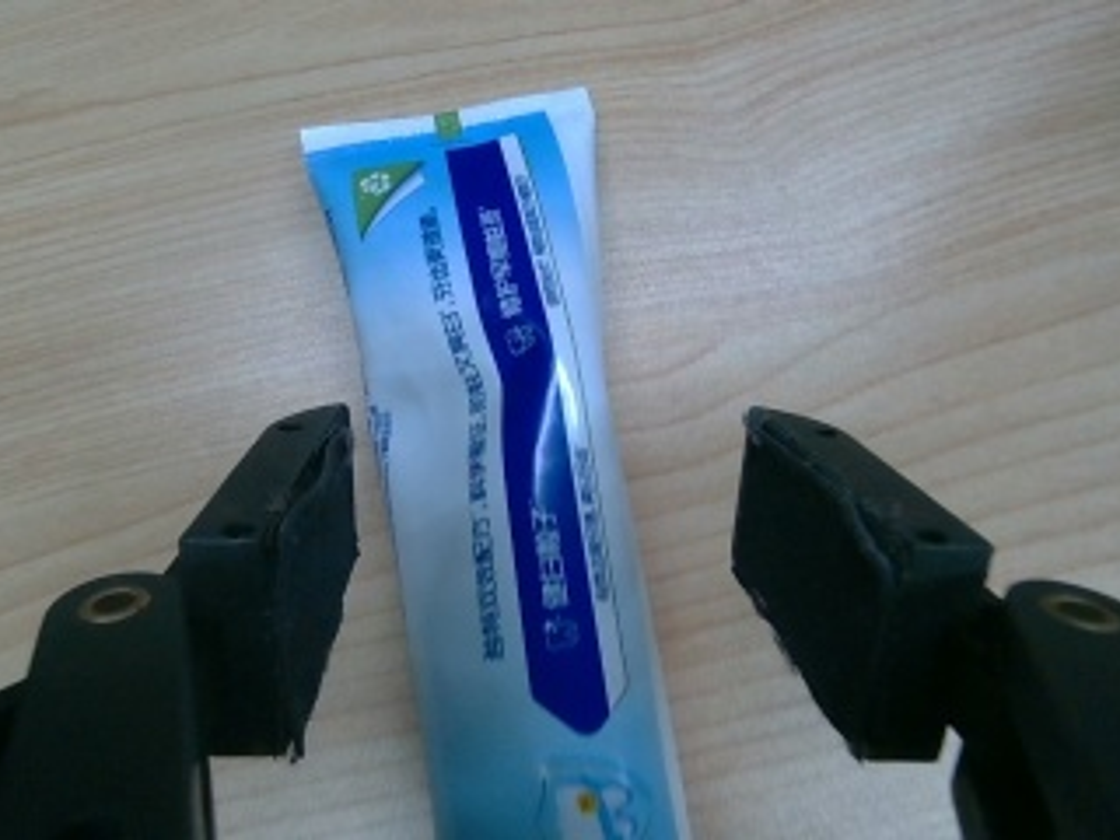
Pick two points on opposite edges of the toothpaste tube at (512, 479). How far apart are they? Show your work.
Actual size ≈ 4.1 cm
Edges: (389, 497), (618, 464)
Size in the image = √((618 - 389)² + (497 - 464)²) = 231 px
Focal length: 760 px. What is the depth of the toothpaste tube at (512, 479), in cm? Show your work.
Distance from the camera = focal length × actual size / size in the image = 760 × 4.1 / 231 = 13.5 cm
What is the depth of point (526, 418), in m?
0.123
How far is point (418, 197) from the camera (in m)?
0.140
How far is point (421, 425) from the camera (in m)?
0.134
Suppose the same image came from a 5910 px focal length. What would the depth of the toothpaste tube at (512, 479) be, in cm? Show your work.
Distance from the camera = focal length × actual size / size in the image = 5910 × 4.1 / 231 = 104.9 cm
